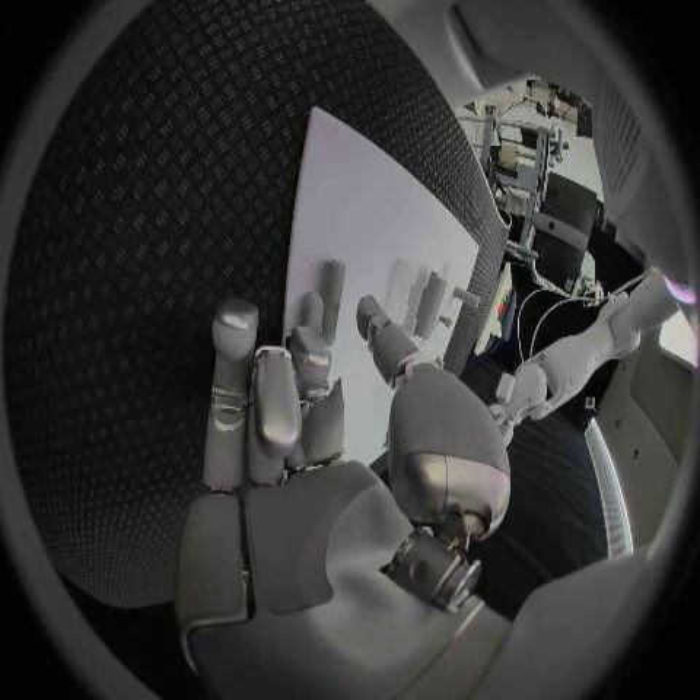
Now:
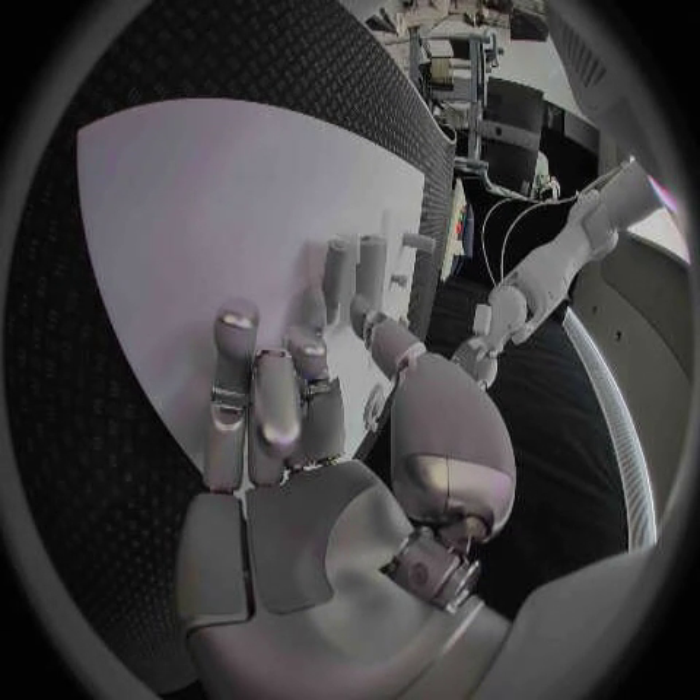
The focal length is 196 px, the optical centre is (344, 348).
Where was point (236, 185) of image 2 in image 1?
[376, 201]
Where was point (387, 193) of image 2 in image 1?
[450, 250]
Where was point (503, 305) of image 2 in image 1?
[527, 380]
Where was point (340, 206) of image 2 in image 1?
[421, 245]
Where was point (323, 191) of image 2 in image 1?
[414, 230]
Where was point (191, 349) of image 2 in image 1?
[323, 279]
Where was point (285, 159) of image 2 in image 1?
[401, 200]
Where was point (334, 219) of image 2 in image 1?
[416, 252]
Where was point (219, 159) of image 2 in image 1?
[372, 181]
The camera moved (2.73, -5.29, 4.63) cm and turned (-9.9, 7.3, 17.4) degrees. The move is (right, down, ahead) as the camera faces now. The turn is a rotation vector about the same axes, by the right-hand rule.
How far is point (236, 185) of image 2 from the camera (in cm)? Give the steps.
In image 1: (376, 201)
Lens distortion: too large to triangulate
Estimated depth ≈ 7.1 cm
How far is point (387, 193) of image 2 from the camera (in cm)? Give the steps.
In image 1: (450, 250)
Lens distortion: too large to triangulate
Estimated depth ≈ 18.1 cm
